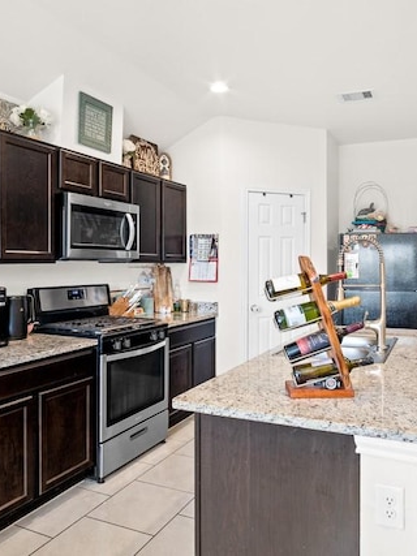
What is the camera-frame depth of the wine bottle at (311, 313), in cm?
150.2
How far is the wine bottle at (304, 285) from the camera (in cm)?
153.4
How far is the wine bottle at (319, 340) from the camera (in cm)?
153.9
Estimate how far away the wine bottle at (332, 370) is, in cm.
156.4
